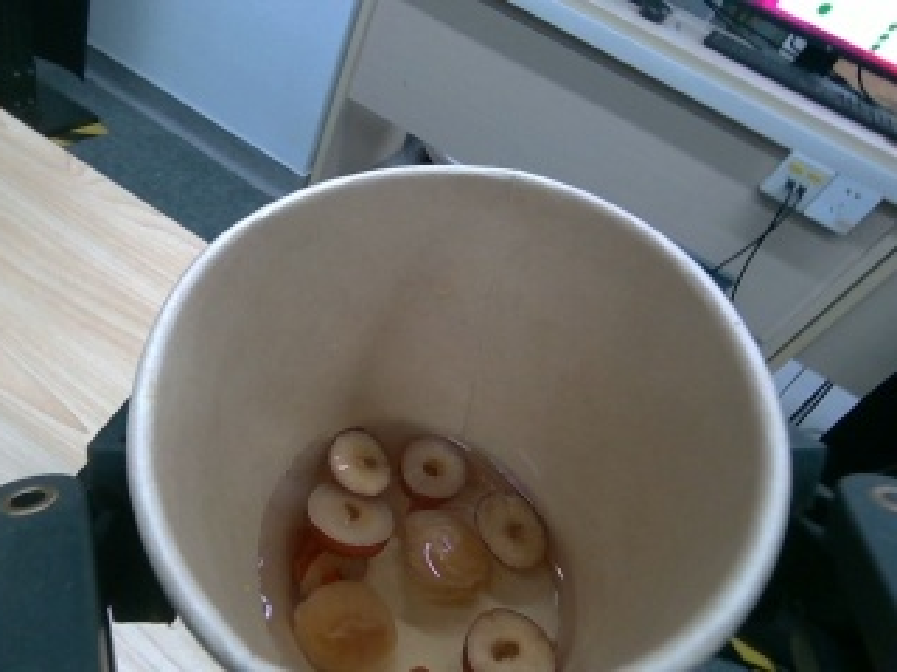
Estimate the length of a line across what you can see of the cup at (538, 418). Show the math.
True span ≈ 7.3 cm
Edge pixels: (130, 418), (780, 418)
Apparent span = 780 - 130 = 650 px
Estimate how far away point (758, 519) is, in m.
0.06
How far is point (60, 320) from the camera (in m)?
0.38
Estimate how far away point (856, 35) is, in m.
1.25
